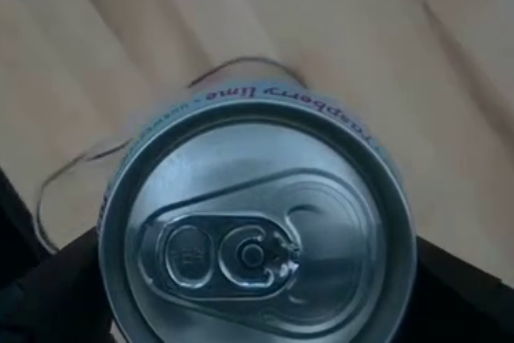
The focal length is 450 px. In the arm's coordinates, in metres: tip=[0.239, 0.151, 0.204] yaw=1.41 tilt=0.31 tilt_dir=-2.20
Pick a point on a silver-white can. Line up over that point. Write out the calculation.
Silver-white can: at (254, 252)
Going straight down, the gripper lands at: (237, 240)
Gap right in the picture: about 0.008 m
Gap up in the picture: about 0.010 m (measured parallel to the ground, though from here the point appears below the landing spot)
Picture right, in the arm's axes = (cos(yaw), sin(yaw)) = (cos(1.41), sin(1.41)) = (0.160, 0.987)
Picture up, in the arm's axes = (-sin(yaw), cos(yaw)) = (-0.987, 0.160)
Move = gap right * picture right + gap up * picture up = 0.008 * (0.160, 0.987) + 0.010 * (-0.987, 0.160) = (-0.009, 0.009) m
Goal = tip + move = (0.239, 0.151) + (-0.009, 0.009) = (0.230, 0.160) m
Distance to move = sqrt((-0.009)^2 + 0.009^2) = 0.013 m
Lined up to begin with (within 0.02 m)? 0.013 < 0.02, so yes
